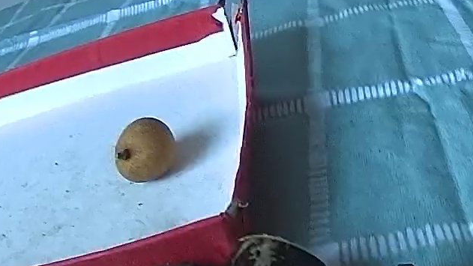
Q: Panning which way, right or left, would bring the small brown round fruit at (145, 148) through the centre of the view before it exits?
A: Left
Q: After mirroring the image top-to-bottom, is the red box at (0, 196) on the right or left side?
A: Left
